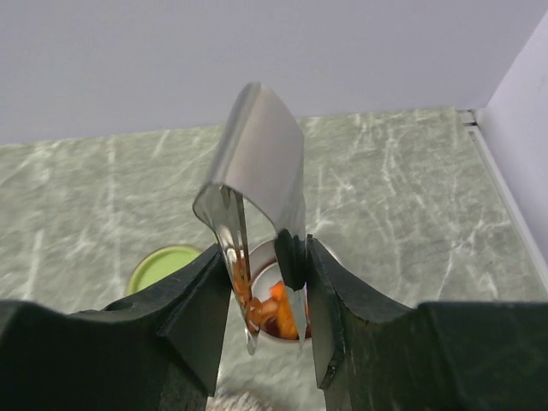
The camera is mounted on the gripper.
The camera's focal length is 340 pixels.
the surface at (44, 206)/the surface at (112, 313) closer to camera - The surface at (112, 313).
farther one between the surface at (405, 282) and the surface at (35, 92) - The surface at (35, 92).
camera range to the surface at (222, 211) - 4.3 in.
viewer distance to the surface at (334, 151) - 20.3 in.
